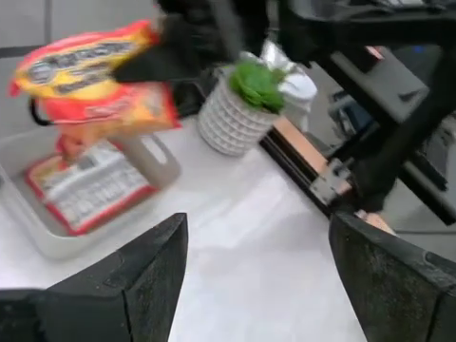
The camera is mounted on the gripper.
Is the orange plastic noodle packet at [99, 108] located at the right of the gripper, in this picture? No
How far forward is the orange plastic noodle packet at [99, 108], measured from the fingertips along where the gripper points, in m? 0.164 m
